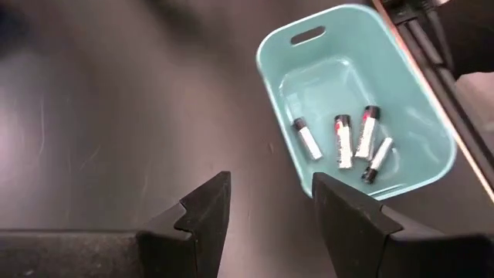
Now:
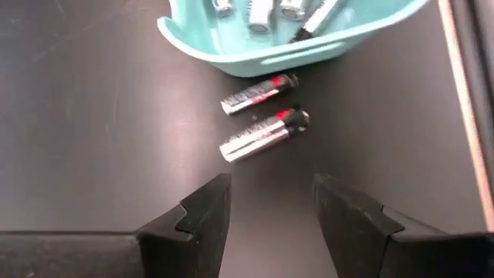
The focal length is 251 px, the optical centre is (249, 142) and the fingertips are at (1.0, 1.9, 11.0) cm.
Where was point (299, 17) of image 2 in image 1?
[367, 160]
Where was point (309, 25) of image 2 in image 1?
[374, 163]
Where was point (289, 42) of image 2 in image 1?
[362, 176]
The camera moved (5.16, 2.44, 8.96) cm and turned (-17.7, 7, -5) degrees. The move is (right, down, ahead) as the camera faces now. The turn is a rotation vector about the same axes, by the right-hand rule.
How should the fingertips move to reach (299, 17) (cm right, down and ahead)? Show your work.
Match in image 1: (367, 160)
Lens distortion: small
Corrected for the turn = (367, 160) rotated by (17.7, -7, 5) degrees = (335, 91)
Disparity in y = 91 − 17 = 74 px
Pixels from centre = 91 − 142 = -51 px
Depth = (focal length × move down − pixels from centre × move ahead) ÷ disparity = (251 × 2.44 − (-51) × 8.96) ÷ 74 = (612.44 − (-456.96)) ÷ 74 = 1069.4 ÷ 74 = 14.5 cm
Right of the camera = (x − centre x) × depth ÷ focal length = (299 − 249) × 14.5 ÷ 251 = 2.9 cm
Down from the camera = (y − centre y) × depth ÷ focal length = (17 − 142) × 14.5 ÷ 251 = -7.2 cm
From the fingertips = (right, down, depth) − fingertips = (2.9, -7.2, 14.5) − (1.0, 1.9, 11.0) = (1.9, -9.1, 3.5) cm
Between the fingers? no
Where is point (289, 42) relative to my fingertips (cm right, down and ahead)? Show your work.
Match in image 1: (362, 176)
Lens distortion: small
Corrected for the turn = (362, 176) rotated by (17.7, -7, 5) degrees = (327, 106)
Disparity in y = 106 − 42 = 64 px
Pixels from centre = 106 − 142 = -36 px
Depth = (focal length × move down − pixels from centre × move ahead) ÷ disparity = (251 × 2.44 − (-36) × 8.96) ÷ 64 = (612.44 − (-322.56)) ÷ 64 = 935 ÷ 64 = 14.6 cm
Right of the camera = (x − centre x) × depth ÷ focal length = (289 − 249) × 14.6 ÷ 251 = 2.3 cm
Down from the camera = (y − centre y) × depth ÷ focal length = (42 − 142) × 14.6 ÷ 251 = -5.8 cm
From the fingertips = (right, down, depth) − fingertips = (2.3, -5.8, 14.6) − (1.0, 1.9, 11.0) = (1.3, -7.7, 3.6) cm
Between the fingers? no
